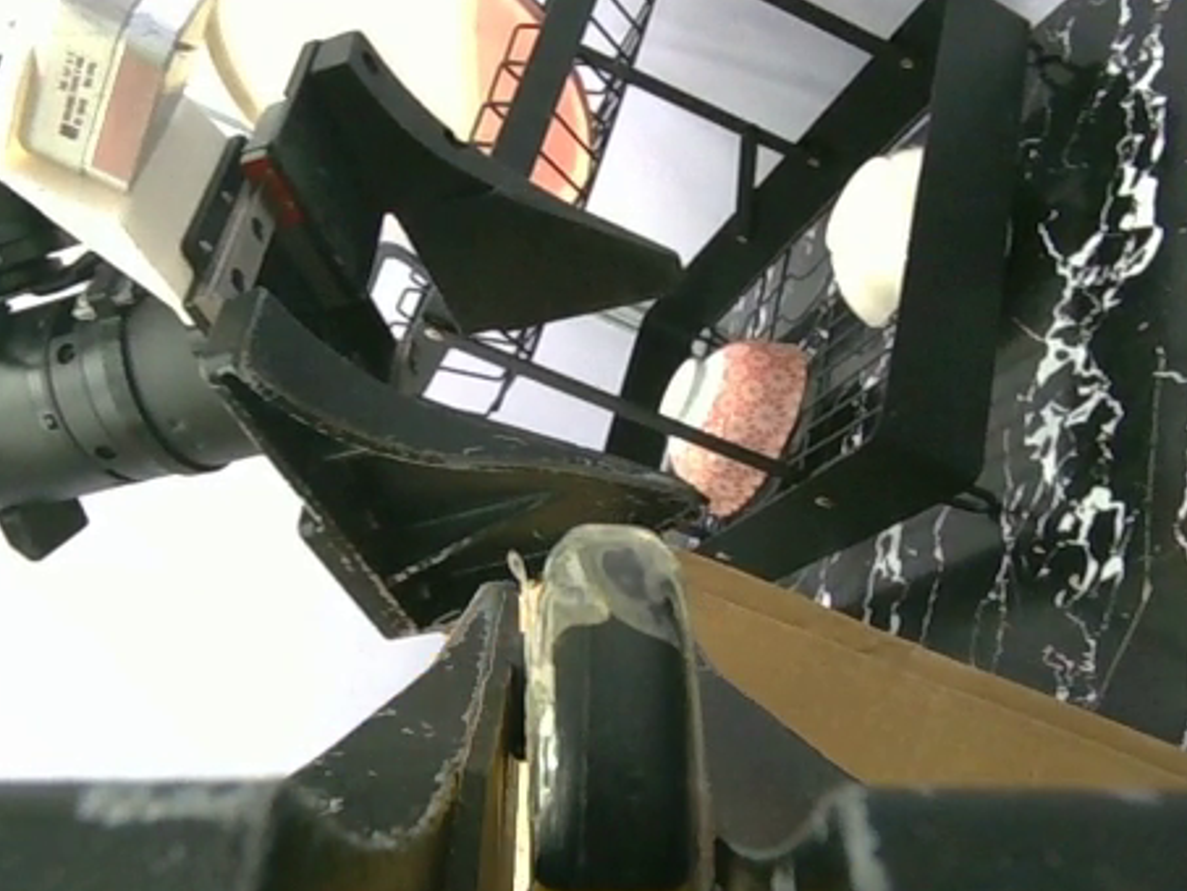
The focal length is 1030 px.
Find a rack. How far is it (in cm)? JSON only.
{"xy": [918, 281], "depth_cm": 43.0}
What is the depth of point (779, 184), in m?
0.677
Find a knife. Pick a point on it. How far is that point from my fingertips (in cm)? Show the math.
Where the fingertips would meet: pixel (574, 609), depth ≈ 14.9 cm
Knife: pixel (611, 753), depth ≈ 7.1 cm
Ahead = object depth - fingertip depth = 7.1 - 14.9 = -7.8 cm
Right of the fingertips ≈ 0.3 cm
Down from the fingertips ≈ 0.0 cm
Distance = √(ahead² + right² + down²) = √((-7.8)² + 0.3² + 0.0²) = 7.8 cm
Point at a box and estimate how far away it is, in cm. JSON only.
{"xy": [931, 701], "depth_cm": 23.0}
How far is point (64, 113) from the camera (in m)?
0.203
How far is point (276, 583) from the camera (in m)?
0.848
